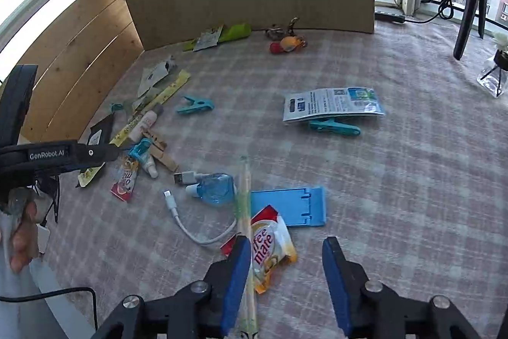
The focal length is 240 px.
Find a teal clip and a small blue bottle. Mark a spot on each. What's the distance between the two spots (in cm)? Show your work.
Teal clip: pixel (320, 125), depth ≈ 23.5 cm
Small blue bottle: pixel (216, 189), depth ≈ 22.5 cm
Gap across the image ≈ 12.2 cm
Depth gap = 23.5 - 22.5 = 1.0 cm
Straight-line distance = sqrt(gap across the image^2 + depth gap^2) = sqrt(12.2^2 + 1.0^2) = 12.2 cm
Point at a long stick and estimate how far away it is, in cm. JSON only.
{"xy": [248, 318], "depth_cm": 17.0}
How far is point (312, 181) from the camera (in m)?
0.222
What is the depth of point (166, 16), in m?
0.374
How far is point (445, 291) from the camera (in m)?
0.153
